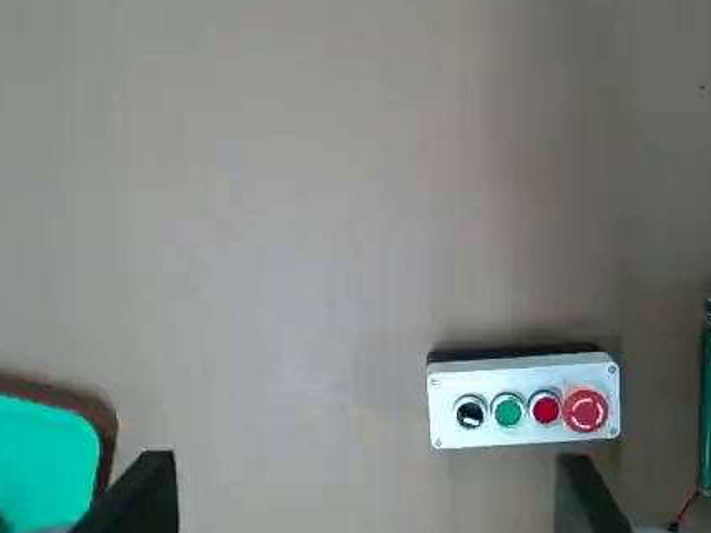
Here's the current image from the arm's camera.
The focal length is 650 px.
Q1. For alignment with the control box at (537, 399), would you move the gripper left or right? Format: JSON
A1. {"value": "right"}

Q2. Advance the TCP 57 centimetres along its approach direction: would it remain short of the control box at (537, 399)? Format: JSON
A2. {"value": false}

